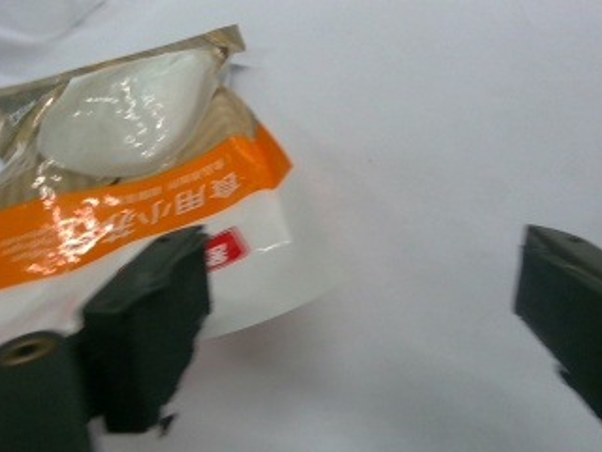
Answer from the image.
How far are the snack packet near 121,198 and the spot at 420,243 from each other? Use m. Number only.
0.123
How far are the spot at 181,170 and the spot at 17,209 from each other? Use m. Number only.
0.062
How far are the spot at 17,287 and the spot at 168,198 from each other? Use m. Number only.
0.059
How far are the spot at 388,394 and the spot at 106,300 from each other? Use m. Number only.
0.111
